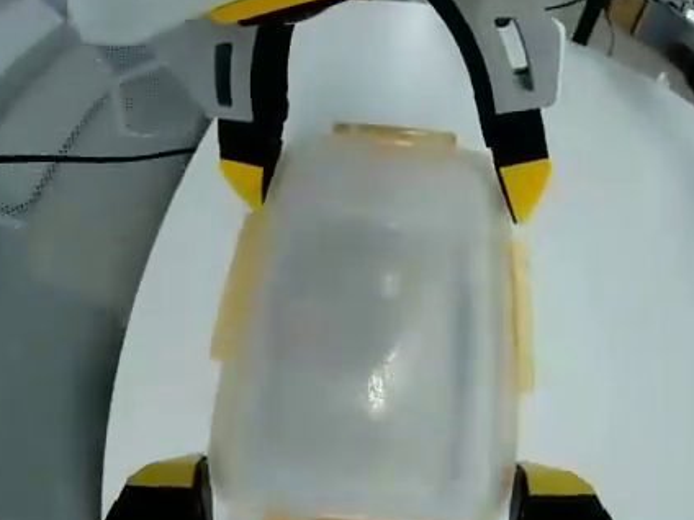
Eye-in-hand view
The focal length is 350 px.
What's the distance to the surface at [457, 455] from the camera position?
A. 14 cm B. 10 cm
A.
Less than 20 cm between the lens and the surface at [193, 507]?
A. Yes B. No
A.
Taking depth into account, what's the distance between the surface at [401, 90] and the surface at [388, 136]?
A. 27 cm B. 59 cm C. 12 cm D. 128 cm
C.
Is the surface at [477, 36] nearer than 20 cm to the camera or not?
A. Yes B. No
A.
Determine whether the surface at [401, 90] is located at a distance greater than 16 cm from the camera.
A. Yes B. No
A.
What's the z-distance of the surface at [388, 136] from the camera?
A. 40 cm B. 21 cm
B.
Seen from the camera, which is farther off, the surface at [462, 35] or the surface at [524, 206]?
A. the surface at [524, 206] B. the surface at [462, 35]
A.
how far is it the surface at [462, 35] to the surface at [193, 507]
A. 16 cm B. 8 cm C. 12 cm
A.
